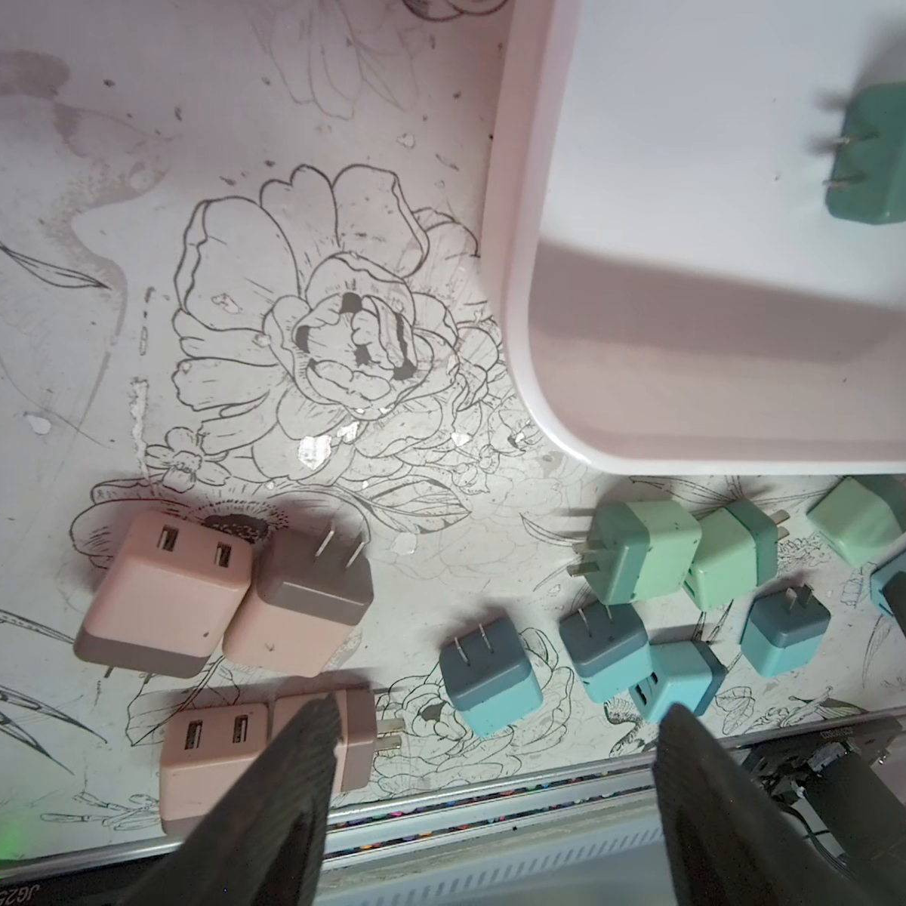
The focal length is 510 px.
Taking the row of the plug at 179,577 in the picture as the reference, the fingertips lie below it.
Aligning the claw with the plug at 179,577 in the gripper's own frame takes 10.4 cm to the left and 2.2 cm down.
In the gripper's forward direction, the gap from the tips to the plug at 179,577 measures 6.7 cm.
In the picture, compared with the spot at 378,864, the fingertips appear higher.
